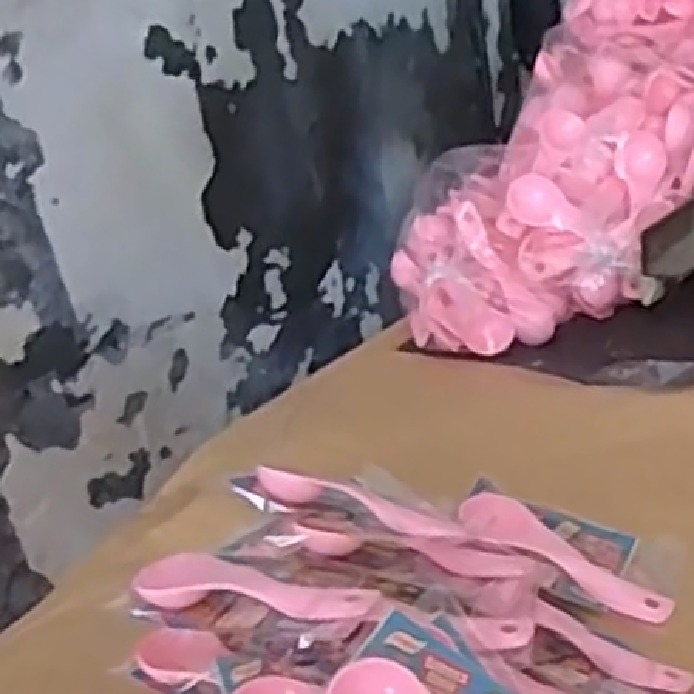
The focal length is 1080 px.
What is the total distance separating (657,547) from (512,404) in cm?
17.8

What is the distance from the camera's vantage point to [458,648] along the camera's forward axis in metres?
0.415

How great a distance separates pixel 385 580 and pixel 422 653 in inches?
2.62

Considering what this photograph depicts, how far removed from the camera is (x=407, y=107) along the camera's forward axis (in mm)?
1536

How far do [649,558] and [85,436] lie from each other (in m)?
0.807

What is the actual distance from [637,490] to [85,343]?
2.468 feet

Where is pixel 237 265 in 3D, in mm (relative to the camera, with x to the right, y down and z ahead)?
(-125, -92, 1335)

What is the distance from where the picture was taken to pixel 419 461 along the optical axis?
0.596 meters

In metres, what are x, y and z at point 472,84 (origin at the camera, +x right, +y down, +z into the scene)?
(0.187, -0.376, 1.631)

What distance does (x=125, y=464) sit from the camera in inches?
49.13

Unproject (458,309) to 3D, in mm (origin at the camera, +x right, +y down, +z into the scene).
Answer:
(82, -25, 788)

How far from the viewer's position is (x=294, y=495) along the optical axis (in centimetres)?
51.0

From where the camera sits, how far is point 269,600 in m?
0.461

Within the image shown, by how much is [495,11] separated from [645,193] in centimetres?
96.6

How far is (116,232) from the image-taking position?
120.6 cm

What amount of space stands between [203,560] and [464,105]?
125.3cm

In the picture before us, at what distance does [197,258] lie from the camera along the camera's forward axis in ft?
4.237

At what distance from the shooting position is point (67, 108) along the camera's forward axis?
45.04 inches
